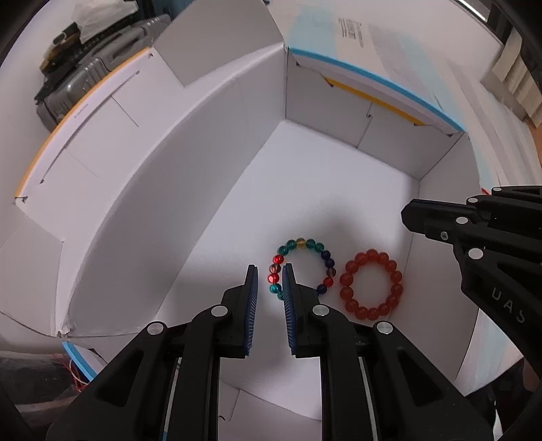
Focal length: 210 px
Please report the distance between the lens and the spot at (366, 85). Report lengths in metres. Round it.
Maybe 0.17 metres.
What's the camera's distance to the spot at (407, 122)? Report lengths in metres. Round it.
Around 0.18 metres.
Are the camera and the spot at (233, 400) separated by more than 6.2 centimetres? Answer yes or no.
Yes
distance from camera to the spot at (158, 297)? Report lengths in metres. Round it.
The camera is 0.18 metres from the spot at (158, 297).
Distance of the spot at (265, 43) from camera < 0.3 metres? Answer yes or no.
Yes
